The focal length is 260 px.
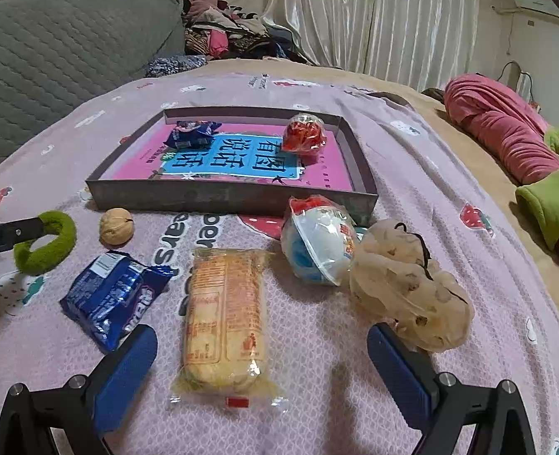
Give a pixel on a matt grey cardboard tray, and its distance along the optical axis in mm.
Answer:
(224, 201), 230 mm

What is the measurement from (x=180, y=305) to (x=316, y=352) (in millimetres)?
91

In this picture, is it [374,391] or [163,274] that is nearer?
[374,391]

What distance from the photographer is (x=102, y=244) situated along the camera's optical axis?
0.192m

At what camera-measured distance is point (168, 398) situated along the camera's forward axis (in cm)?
10.2

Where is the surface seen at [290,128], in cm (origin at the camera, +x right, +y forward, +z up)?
(1.4, 29.5, 12.0)

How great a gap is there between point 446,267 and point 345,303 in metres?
0.114

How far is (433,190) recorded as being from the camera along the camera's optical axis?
29.7cm

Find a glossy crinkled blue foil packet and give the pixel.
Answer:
(112, 294)

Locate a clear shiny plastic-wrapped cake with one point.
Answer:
(224, 319)

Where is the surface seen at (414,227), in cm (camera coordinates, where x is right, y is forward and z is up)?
(13.5, 23.0, 0.2)

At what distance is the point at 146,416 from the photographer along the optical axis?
9.1 centimetres

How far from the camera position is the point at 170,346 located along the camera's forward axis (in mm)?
128

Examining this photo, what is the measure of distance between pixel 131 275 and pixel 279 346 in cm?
10.2

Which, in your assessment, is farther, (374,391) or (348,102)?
(348,102)

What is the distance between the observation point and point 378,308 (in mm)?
134

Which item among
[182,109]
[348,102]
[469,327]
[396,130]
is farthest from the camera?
[348,102]

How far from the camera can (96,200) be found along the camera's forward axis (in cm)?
22.9

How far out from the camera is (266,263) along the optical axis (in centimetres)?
18.3

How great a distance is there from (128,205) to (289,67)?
3.969ft
